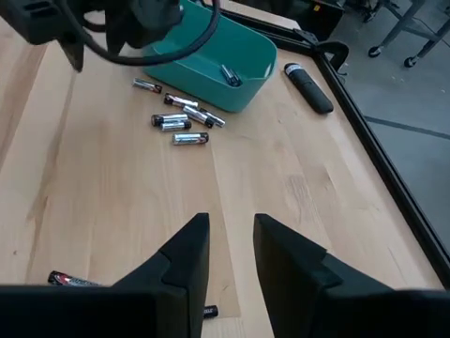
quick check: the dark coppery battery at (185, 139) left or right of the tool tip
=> Left.
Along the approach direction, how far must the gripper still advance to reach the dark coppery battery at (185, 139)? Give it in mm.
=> Approximately 293 mm.
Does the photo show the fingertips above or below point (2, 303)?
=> Above.
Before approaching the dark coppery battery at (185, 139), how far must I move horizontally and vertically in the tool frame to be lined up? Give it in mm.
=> Left 36 mm; down 47 mm.
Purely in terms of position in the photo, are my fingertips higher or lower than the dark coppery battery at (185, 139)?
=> Lower.
